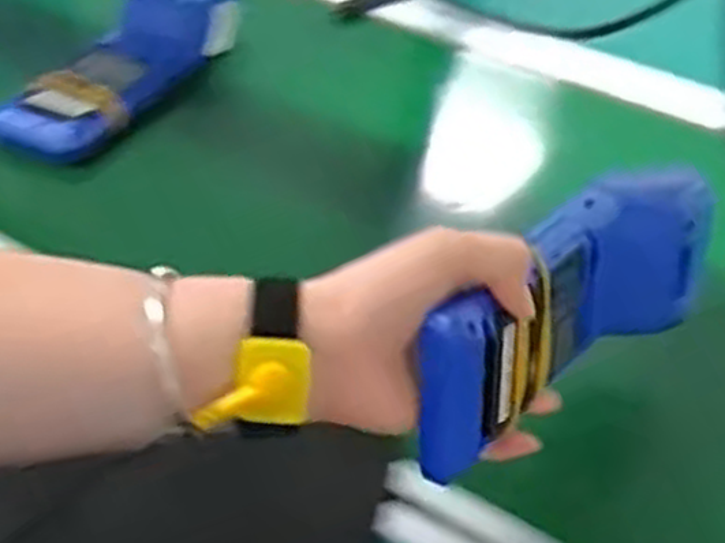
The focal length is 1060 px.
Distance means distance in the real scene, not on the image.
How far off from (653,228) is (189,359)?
24.2 centimetres

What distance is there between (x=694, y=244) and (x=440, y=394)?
17.5 cm

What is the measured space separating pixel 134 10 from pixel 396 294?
0.467 metres

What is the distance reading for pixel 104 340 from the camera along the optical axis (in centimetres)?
38.6

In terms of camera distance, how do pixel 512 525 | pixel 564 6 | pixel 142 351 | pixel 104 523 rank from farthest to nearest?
pixel 564 6
pixel 512 525
pixel 104 523
pixel 142 351

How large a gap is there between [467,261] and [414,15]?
1.742 ft

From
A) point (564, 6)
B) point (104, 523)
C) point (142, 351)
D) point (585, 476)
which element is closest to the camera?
point (142, 351)

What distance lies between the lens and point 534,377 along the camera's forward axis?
0.461 metres

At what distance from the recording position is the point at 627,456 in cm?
79.0

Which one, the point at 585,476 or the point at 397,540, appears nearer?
the point at 397,540

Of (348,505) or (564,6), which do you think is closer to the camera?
(348,505)

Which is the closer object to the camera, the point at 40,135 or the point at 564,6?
the point at 40,135

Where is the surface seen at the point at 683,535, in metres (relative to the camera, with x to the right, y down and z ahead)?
(0.235, 0.193, 0.788)

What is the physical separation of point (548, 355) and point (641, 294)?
0.087 meters

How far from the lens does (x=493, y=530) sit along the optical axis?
51.4 centimetres

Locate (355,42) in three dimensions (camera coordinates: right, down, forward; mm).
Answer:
(-6, -196, 905)

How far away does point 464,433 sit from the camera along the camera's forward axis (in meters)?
0.434

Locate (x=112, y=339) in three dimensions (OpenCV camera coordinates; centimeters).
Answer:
(-9.1, 2.5, 38.6)

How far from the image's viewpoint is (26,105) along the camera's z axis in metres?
0.731

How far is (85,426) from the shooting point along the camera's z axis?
39.1cm

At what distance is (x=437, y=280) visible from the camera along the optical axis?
420 mm

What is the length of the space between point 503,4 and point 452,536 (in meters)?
0.561

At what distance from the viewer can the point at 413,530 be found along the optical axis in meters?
0.509
